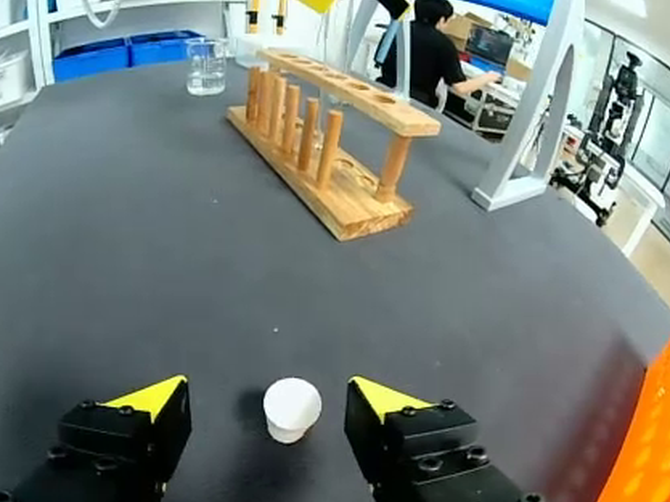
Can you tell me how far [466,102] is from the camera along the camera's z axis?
10.193ft

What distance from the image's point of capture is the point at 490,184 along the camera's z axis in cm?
30.8

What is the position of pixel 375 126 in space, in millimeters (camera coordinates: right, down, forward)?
(58, -164, 428)

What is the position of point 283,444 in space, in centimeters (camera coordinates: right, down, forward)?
(-1.9, 8.1, 12.5)

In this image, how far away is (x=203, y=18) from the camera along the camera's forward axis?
181.2cm

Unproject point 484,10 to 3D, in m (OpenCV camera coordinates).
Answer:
(1.911, -2.753, 2.952)

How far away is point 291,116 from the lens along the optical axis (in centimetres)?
26.4

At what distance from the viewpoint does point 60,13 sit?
0.935 meters

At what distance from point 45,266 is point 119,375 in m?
0.103

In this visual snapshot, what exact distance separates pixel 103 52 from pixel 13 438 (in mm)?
1820

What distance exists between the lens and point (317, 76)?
0.837 feet

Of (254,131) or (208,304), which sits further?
(254,131)

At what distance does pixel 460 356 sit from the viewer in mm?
178

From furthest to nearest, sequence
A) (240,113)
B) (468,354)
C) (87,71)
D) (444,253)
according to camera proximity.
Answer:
1. (87,71)
2. (240,113)
3. (444,253)
4. (468,354)

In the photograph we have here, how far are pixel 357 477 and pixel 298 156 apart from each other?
24.2 cm

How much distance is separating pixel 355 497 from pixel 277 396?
0.188ft

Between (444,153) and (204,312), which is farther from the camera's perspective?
(444,153)

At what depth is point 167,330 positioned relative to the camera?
0.152 metres

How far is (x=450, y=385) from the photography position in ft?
0.532

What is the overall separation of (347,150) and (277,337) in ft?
0.799

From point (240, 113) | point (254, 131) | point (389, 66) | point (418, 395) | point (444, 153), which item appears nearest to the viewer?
point (418, 395)

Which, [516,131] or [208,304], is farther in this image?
[516,131]

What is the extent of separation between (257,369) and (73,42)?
2.466 meters
